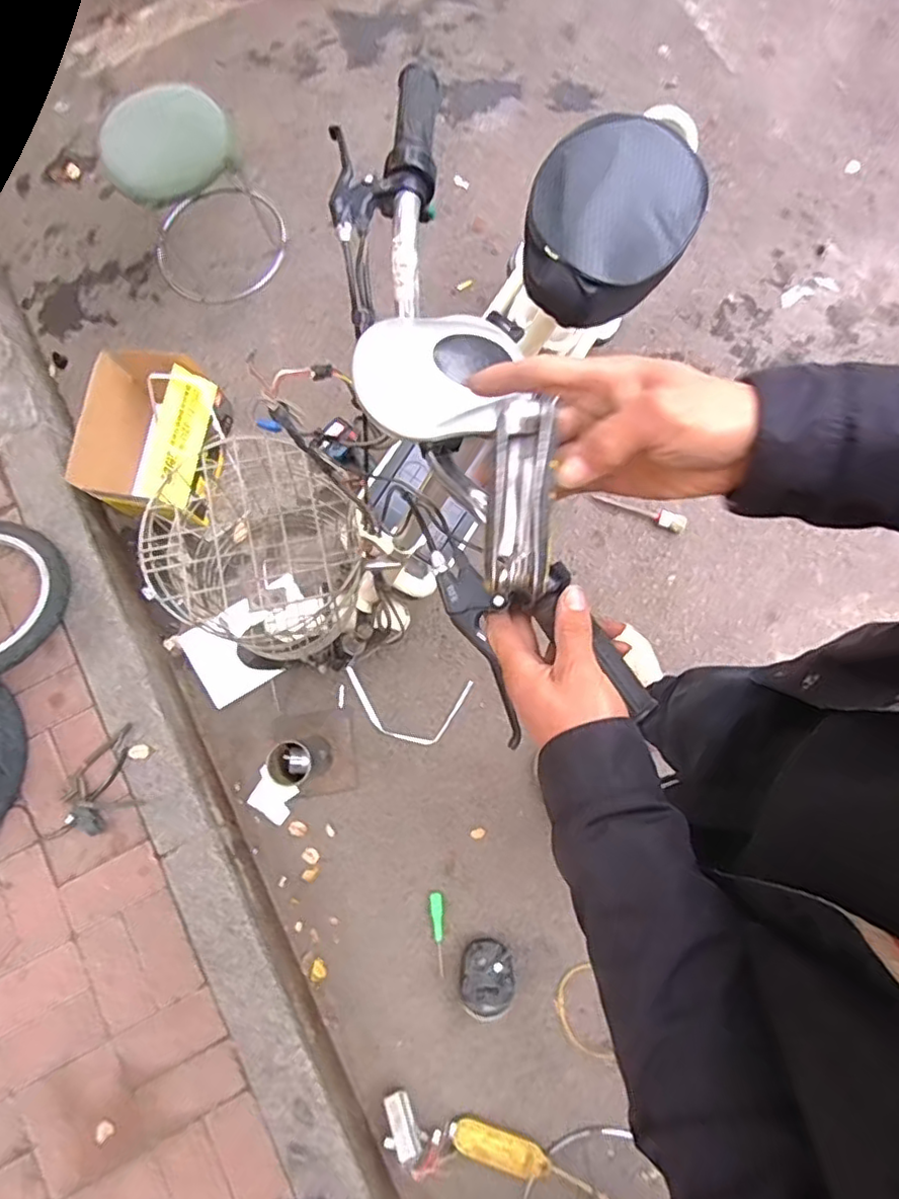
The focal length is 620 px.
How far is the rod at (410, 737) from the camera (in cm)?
143.2
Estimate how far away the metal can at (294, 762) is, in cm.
131.4
